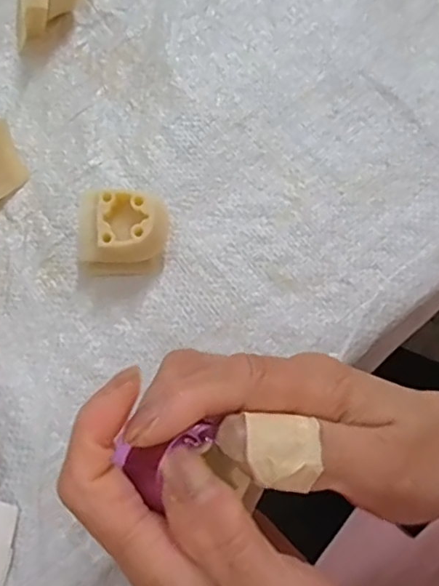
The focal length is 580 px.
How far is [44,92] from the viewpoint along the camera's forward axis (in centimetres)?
34.1

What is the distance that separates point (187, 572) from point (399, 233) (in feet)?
0.739

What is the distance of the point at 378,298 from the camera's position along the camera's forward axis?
12.52 inches

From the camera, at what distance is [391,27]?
365 millimetres

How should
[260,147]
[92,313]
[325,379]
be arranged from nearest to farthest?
1. [325,379]
2. [92,313]
3. [260,147]

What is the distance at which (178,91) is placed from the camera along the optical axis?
344mm

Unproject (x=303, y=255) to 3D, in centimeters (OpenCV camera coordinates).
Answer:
(4.5, -2.1, 32.2)

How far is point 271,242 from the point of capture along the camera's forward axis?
324 millimetres

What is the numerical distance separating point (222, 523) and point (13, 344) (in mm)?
178

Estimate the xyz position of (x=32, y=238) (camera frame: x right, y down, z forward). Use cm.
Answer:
(-10.5, -3.1, 31.5)

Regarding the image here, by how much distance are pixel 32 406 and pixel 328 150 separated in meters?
0.218

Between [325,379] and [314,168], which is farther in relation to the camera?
[314,168]

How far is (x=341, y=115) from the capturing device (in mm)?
349

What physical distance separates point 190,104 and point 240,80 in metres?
0.035

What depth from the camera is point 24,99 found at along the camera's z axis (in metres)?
0.339

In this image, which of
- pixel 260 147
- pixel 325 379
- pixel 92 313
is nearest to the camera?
pixel 325 379

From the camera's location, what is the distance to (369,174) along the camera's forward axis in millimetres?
338

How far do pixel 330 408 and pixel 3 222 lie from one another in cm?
21.3

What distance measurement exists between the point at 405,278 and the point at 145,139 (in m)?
0.166

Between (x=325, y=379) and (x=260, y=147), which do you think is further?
(x=260, y=147)

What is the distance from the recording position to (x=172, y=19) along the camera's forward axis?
0.358 metres

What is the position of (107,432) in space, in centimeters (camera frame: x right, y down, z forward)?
(-3.4, 4.2, 17.3)
